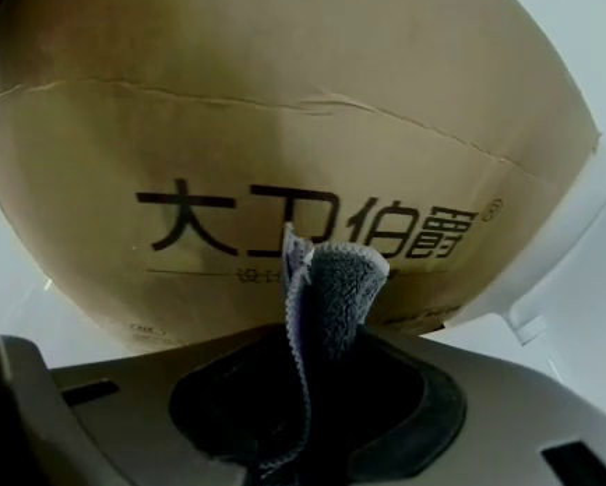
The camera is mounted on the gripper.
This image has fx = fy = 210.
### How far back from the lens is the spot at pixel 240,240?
The depth of the spot at pixel 240,240 is 7.0 inches.

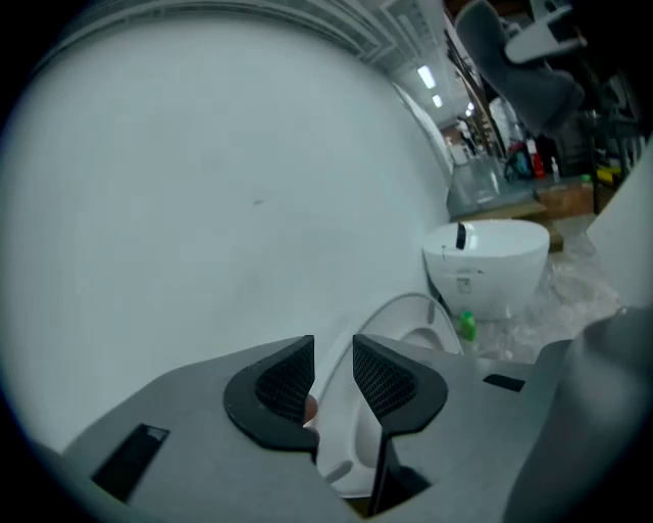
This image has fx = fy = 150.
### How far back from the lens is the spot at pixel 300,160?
The depth of the spot at pixel 300,160 is 13.3 inches.

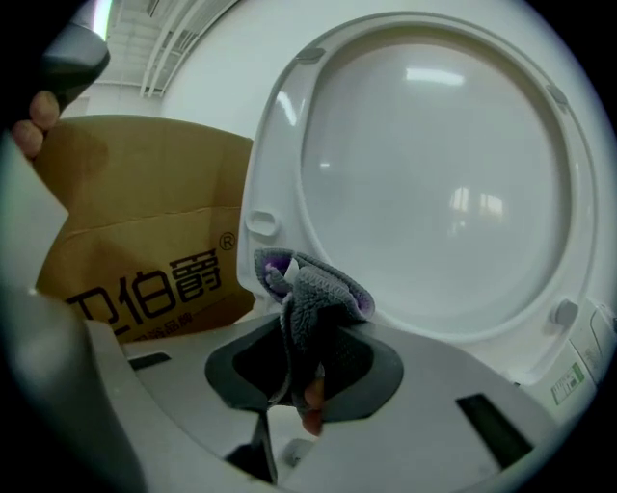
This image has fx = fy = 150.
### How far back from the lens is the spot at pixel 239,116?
The depth of the spot at pixel 239,116 is 14.9 inches.

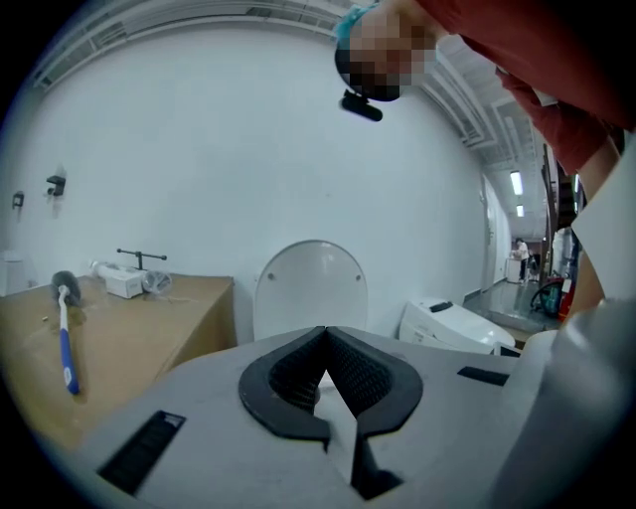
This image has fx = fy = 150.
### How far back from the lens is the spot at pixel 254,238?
The depth of the spot at pixel 254,238 is 21.0 inches.

